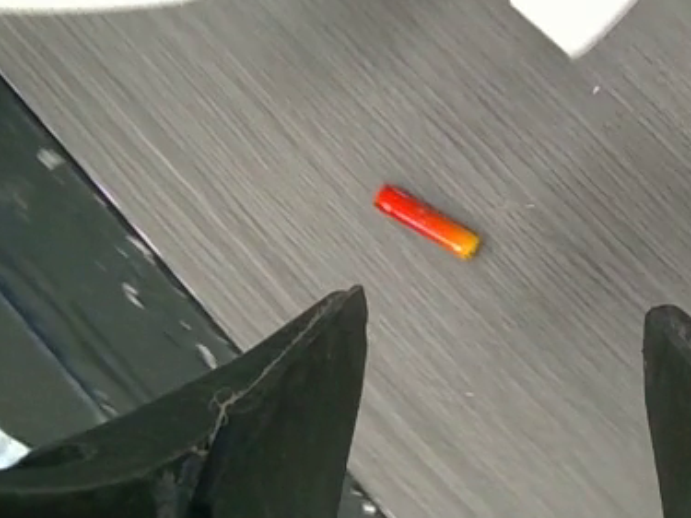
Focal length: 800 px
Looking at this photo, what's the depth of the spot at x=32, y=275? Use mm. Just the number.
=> 368
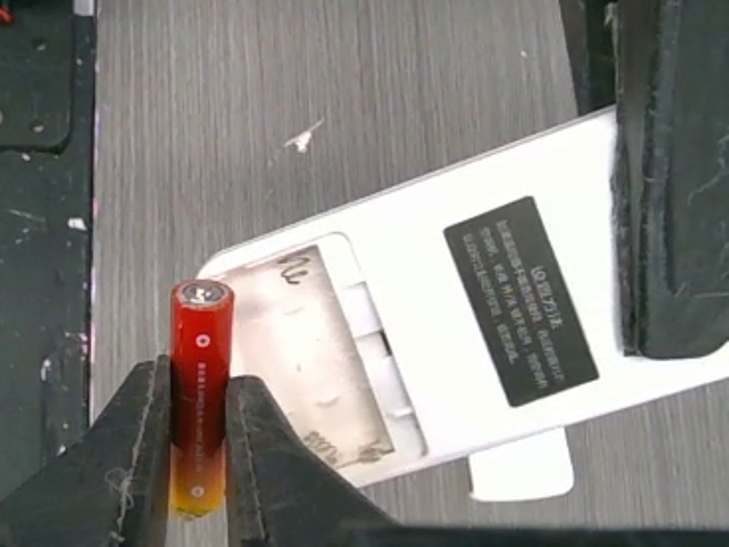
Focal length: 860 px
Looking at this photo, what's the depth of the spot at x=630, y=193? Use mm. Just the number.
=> 153
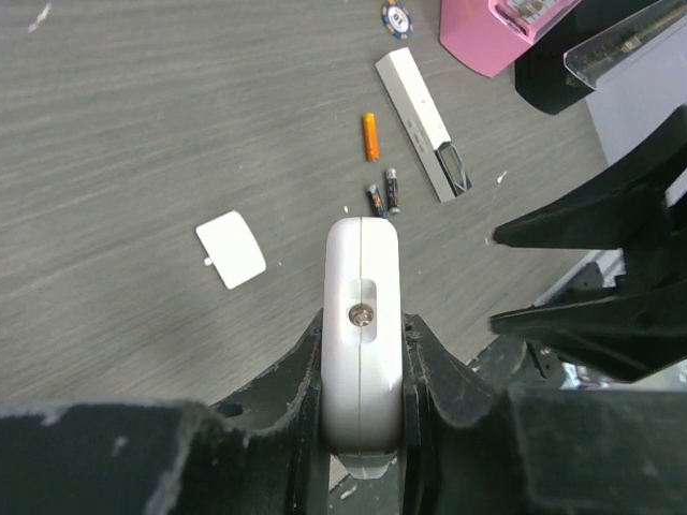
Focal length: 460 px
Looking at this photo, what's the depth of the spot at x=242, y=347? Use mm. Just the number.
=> 335
